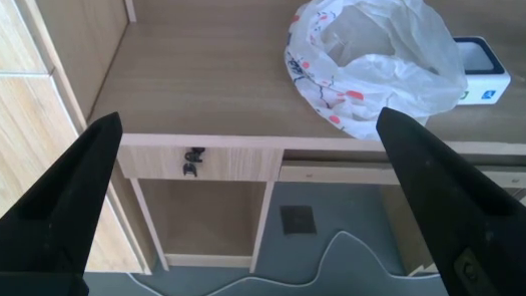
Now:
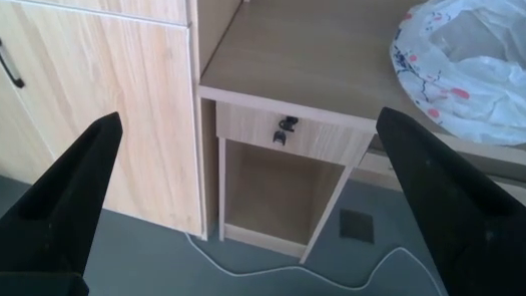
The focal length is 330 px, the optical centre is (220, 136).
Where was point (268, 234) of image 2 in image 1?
[211, 254]
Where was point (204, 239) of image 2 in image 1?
[148, 273]
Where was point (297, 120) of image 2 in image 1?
[203, 149]
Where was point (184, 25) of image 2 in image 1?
[45, 73]
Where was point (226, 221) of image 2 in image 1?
[166, 251]
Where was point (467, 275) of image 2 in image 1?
on the gripper
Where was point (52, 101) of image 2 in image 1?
out of view
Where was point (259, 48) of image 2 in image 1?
[152, 74]
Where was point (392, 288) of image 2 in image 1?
[340, 274]
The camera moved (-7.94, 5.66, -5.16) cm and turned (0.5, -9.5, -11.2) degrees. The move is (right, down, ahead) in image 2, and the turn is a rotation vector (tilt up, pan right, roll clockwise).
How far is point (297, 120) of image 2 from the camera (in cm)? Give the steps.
Same point in image 1: (203, 149)
Lens distortion: small
Without the rotation = (203, 149) rotated by (-0.5, 9.5, 11.2) degrees = (255, 154)
Disparity in x = 255 - 297 = -42 px
Pixels from centre = 255 - 220 = 35 px
Depth = (focal length * move right - pixels from centre * move ahead) / disparity = (330 * (-7.94) - 35 * (-5.16)) / (-42) = (-2620.2 - (-180.6)) / (-42) = -2439.6 / (-42) = 58.1 cm
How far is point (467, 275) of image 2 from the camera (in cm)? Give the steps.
Same point in image 1: it moves with the camera, so can't triangulate
Depth: about 8.4 cm
